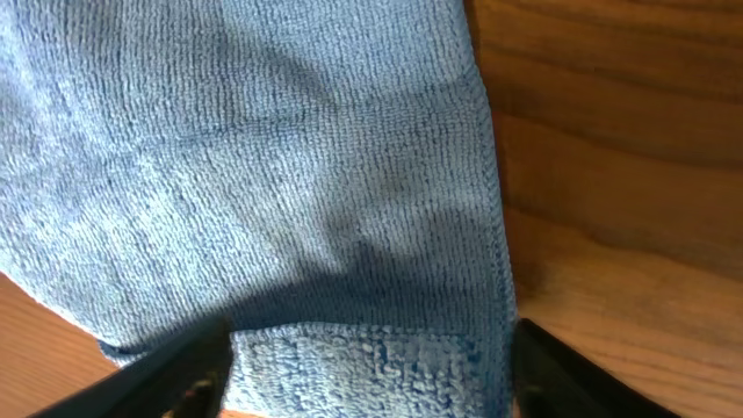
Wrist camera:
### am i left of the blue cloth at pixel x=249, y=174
no

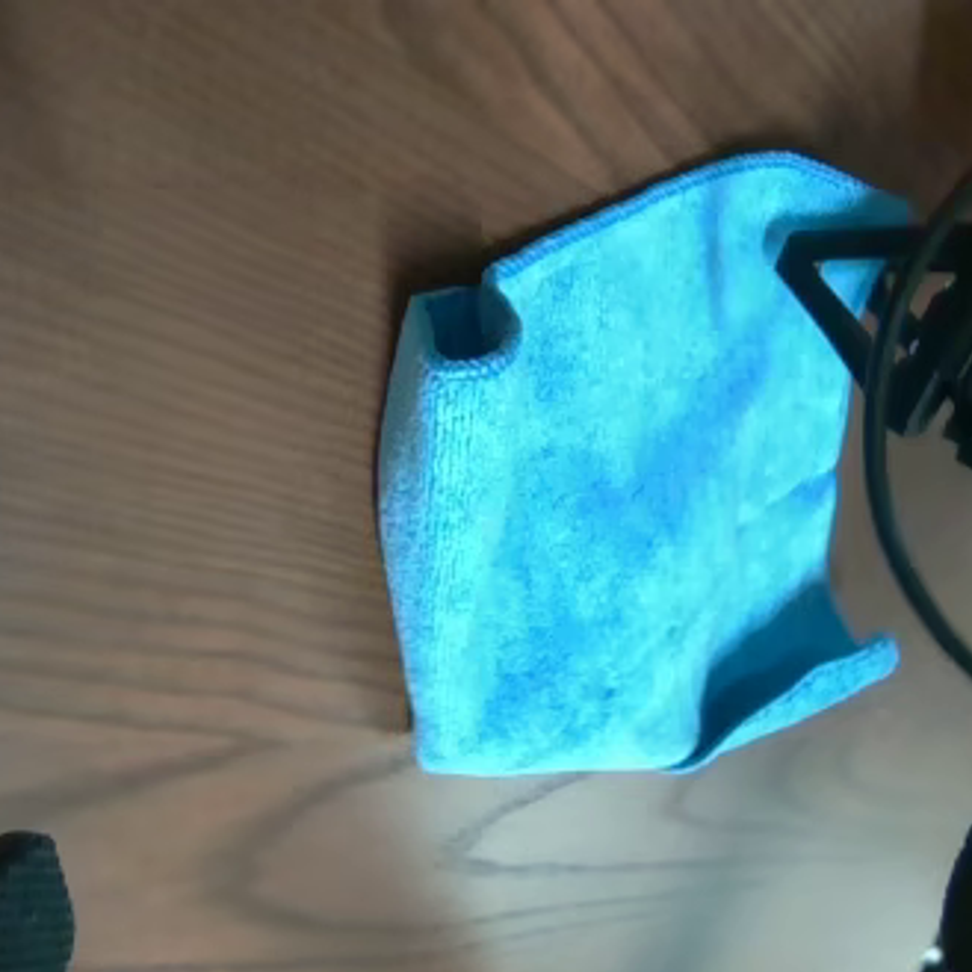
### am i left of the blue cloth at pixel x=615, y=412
yes

